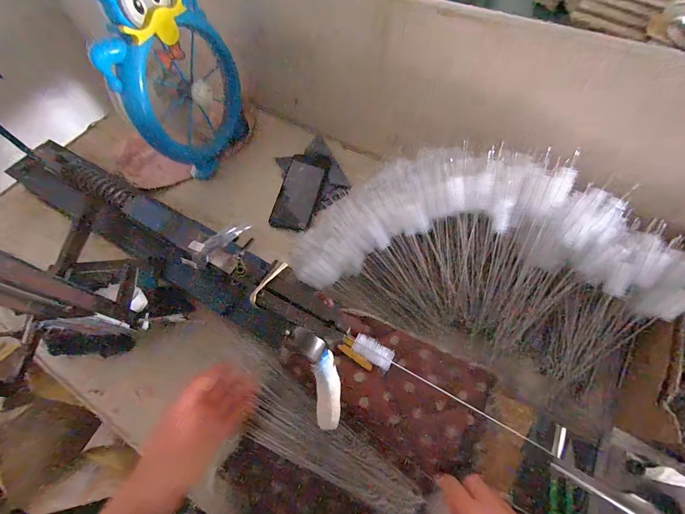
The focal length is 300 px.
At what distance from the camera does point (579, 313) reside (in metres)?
0.400

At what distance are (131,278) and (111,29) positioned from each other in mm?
336

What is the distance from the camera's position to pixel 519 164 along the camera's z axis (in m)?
0.336

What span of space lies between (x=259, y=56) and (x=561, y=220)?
58.3cm

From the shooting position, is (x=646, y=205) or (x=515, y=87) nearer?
(x=515, y=87)

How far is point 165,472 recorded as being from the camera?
301 millimetres

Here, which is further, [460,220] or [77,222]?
[77,222]

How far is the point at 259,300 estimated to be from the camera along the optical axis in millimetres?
317

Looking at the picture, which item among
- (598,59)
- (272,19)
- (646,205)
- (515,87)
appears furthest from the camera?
(272,19)

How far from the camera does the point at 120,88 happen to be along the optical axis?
1.387ft

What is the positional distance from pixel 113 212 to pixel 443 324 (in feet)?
1.877

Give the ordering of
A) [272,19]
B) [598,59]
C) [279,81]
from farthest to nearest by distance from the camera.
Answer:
[279,81] > [272,19] > [598,59]

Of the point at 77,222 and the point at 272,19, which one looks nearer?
the point at 77,222

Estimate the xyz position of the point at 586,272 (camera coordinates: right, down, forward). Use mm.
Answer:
(309, 19, 379)

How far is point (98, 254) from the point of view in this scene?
52.4 centimetres

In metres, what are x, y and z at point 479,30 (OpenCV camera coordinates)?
(0.174, -0.286, 0.380)

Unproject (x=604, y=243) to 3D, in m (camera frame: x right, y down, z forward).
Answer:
(0.319, -0.017, 0.366)

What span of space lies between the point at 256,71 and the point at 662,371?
77.2 cm

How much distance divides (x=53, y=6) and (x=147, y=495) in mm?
1050

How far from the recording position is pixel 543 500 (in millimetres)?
326

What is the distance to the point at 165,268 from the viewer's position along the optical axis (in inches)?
16.88

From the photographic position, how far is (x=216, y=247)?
0.349 meters

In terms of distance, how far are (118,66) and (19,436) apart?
22.10 inches
